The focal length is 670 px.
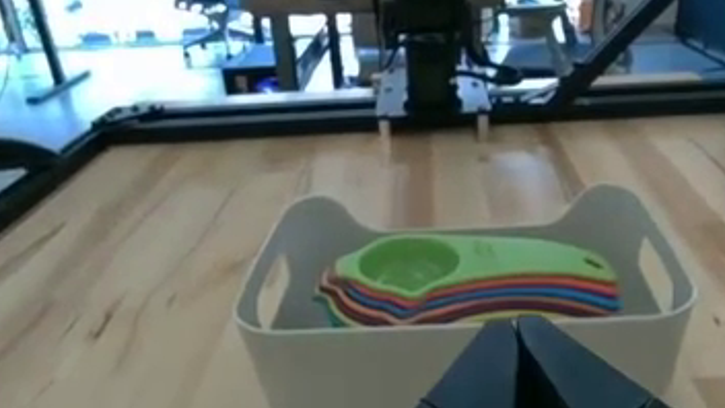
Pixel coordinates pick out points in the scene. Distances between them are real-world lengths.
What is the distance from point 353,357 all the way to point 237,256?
0.256m

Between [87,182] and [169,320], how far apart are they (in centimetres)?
30.1

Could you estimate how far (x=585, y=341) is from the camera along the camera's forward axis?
0.827 feet

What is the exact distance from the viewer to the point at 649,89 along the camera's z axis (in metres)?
0.759

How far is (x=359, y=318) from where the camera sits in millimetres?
302

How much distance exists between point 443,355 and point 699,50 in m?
4.608

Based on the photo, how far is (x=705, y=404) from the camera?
0.308 metres

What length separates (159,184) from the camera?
66.2cm

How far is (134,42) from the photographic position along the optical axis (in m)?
4.560

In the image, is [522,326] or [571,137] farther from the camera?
[571,137]

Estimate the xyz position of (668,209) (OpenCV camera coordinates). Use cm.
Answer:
(24.6, 0.4, 51.0)

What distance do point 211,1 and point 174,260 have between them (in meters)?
3.982

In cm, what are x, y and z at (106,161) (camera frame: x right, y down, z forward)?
(-26.5, -4.3, 74.0)

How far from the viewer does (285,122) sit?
0.766 metres

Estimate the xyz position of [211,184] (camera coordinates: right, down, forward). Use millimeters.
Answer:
(-139, -18, 651)

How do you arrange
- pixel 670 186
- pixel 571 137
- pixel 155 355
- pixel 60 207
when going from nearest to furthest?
pixel 155 355 < pixel 670 186 < pixel 60 207 < pixel 571 137

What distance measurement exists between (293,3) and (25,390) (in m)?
1.786

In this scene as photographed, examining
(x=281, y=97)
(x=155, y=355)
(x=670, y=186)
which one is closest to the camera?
(x=155, y=355)

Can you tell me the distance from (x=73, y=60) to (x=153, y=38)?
54.7cm

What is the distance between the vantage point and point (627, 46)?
711mm

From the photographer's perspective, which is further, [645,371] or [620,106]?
[620,106]

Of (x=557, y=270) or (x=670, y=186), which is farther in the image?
(x=670, y=186)

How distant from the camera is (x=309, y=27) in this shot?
107.75 inches
